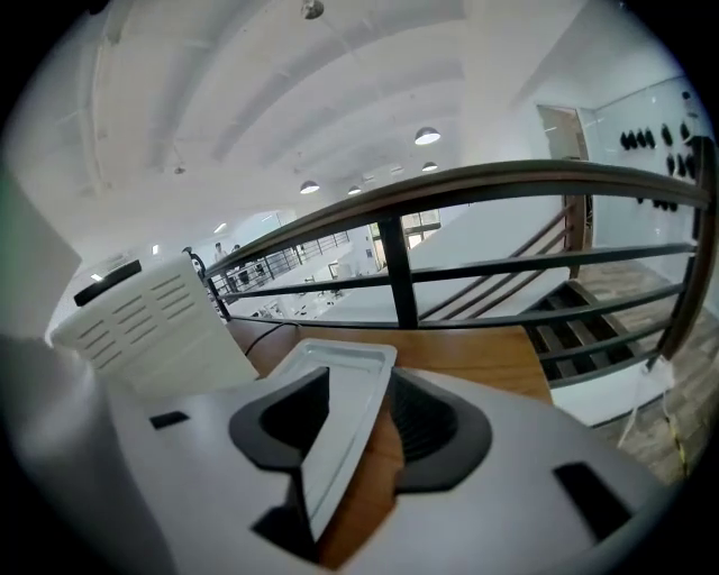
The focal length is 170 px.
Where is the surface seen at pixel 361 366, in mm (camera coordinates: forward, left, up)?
(276, -4, -140)

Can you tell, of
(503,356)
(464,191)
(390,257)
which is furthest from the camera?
(390,257)

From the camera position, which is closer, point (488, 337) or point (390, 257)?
point (488, 337)

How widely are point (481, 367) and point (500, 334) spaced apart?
0.275 ft

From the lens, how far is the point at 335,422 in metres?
0.19

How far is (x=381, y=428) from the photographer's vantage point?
17.2cm

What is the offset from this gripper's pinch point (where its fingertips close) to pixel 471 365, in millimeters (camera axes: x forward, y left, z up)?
(103, -172, -65)

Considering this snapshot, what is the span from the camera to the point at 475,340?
0.25 metres

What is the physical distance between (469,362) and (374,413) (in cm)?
15.7

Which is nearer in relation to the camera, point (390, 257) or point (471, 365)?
point (471, 365)

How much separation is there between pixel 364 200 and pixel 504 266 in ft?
1.26

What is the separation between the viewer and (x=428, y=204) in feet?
1.12

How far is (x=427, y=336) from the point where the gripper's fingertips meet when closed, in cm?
23.9

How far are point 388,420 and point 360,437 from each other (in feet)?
0.14

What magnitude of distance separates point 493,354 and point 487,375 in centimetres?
4.3

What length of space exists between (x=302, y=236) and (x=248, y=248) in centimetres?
31.9

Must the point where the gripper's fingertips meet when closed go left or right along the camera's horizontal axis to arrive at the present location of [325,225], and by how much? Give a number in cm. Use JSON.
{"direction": "left", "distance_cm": 8.9}

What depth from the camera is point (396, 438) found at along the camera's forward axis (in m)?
0.15

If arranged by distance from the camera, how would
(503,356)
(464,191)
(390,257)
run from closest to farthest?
(503,356) < (464,191) < (390,257)

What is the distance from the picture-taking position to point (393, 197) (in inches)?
13.98

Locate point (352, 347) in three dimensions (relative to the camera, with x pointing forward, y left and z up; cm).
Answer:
(30.5, 1.2, -11.6)

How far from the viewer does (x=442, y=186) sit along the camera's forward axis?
30.7 centimetres

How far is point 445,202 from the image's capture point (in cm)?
32.7

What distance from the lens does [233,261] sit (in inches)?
28.44

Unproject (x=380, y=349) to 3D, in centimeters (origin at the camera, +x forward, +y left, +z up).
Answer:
(28.1, -3.7, -11.1)

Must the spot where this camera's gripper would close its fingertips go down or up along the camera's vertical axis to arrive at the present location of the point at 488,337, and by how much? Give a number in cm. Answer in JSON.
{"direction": "down", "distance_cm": 3.6}
